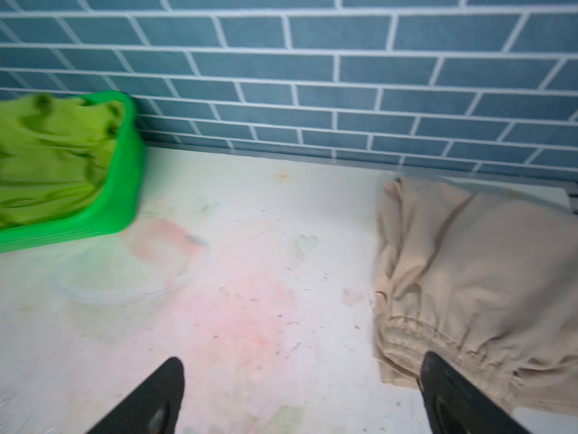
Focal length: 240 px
Is the beige shorts at (489, 281) nearer than 20in to the camera or not? -> yep
Report the depth value at pixel (368, 264). Measure in inches. Number only. -> 14.3
For the log: distance between pixel (61, 179) and the beige shorts at (489, 281)? Measure in inches. Number only. -> 25.3
